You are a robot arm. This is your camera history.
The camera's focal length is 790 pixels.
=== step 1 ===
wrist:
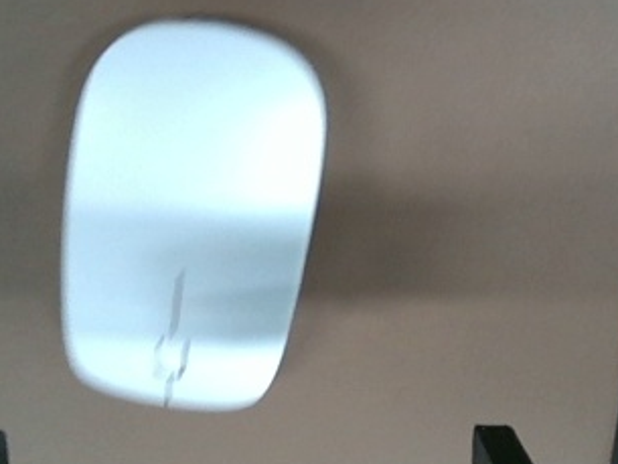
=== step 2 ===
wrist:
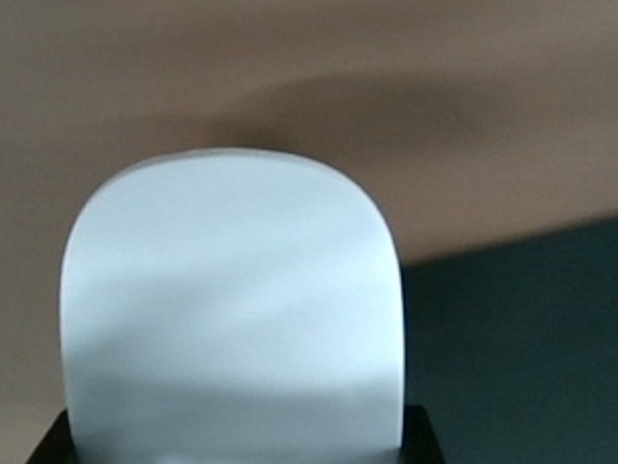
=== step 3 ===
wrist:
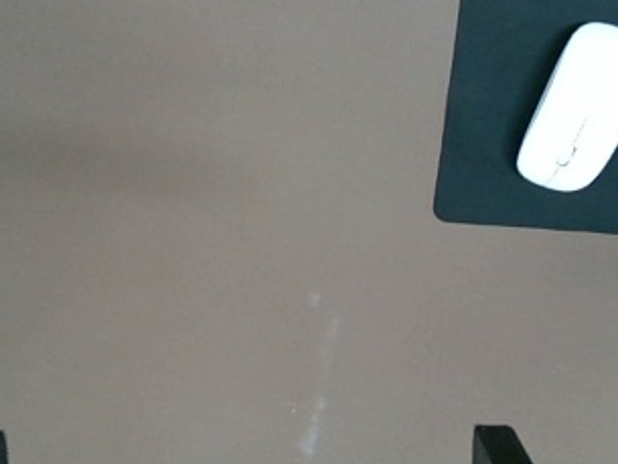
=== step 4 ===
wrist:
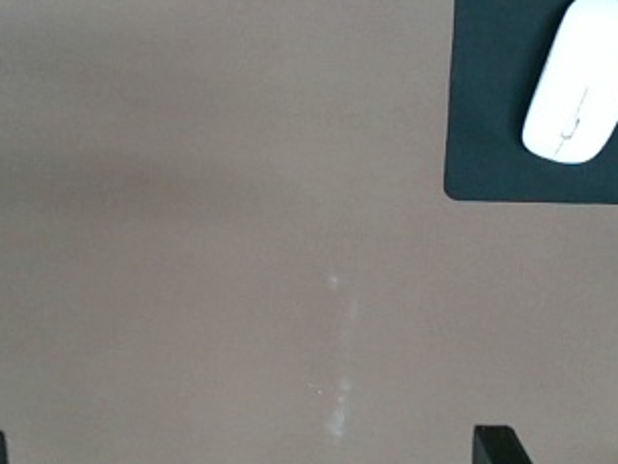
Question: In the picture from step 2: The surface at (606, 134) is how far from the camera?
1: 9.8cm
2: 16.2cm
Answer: 2

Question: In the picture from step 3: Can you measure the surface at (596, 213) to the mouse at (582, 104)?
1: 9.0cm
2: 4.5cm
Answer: 1

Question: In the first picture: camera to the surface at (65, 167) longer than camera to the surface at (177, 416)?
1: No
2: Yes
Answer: 1

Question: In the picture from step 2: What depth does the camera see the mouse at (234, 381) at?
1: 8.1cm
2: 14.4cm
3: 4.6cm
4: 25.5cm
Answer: 2

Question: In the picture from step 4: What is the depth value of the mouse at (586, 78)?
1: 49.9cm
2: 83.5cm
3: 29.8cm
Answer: 1

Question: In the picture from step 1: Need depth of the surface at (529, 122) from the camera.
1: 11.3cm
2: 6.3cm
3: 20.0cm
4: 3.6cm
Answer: 3

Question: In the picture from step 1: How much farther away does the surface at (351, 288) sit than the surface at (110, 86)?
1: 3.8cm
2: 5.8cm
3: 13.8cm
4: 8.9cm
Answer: 1

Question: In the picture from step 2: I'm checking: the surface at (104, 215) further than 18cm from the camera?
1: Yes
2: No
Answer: 2

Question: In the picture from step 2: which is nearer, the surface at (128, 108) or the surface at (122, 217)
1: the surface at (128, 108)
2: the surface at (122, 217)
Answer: 2

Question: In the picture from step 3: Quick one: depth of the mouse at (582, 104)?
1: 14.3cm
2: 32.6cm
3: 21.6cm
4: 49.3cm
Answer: 4

